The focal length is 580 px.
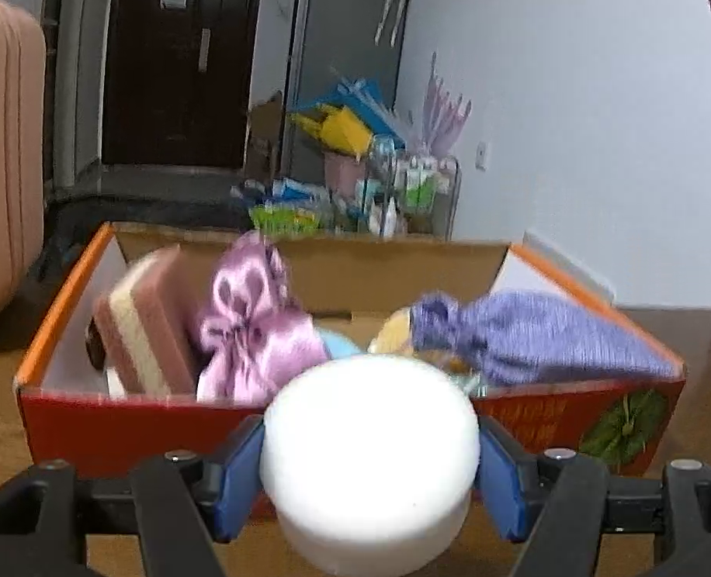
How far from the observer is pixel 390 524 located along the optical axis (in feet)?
0.359

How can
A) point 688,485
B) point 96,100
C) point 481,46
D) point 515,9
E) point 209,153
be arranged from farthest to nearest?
point 209,153
point 96,100
point 481,46
point 515,9
point 688,485

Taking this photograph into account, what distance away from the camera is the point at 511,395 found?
0.812 feet

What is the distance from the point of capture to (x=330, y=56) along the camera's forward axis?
276.3 cm

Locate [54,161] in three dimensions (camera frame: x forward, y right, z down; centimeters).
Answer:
(355.6, -207.4, -86.9)

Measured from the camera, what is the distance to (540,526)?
0.077 meters

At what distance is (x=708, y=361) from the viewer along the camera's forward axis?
0.466 metres

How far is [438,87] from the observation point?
7.397 feet

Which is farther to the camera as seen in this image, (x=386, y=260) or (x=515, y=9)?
(x=515, y=9)

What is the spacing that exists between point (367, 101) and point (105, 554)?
237.5 centimetres

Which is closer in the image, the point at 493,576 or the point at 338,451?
the point at 338,451

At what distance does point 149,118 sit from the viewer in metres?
4.328

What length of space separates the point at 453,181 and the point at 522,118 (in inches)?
18.88

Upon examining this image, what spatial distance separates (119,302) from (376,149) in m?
2.077

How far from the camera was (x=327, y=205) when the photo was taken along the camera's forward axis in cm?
270.1

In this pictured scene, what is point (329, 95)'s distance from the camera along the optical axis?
2678 millimetres

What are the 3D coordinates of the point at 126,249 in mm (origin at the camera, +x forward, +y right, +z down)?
(410, -170, -29)

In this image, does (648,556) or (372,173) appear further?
(372,173)

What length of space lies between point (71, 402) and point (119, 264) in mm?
212

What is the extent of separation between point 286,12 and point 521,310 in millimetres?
4538

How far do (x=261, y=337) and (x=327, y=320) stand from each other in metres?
0.218

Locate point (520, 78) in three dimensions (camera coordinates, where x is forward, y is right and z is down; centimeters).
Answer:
(156.2, 47.5, -61.0)

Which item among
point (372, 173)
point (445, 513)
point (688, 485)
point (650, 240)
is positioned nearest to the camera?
point (688, 485)
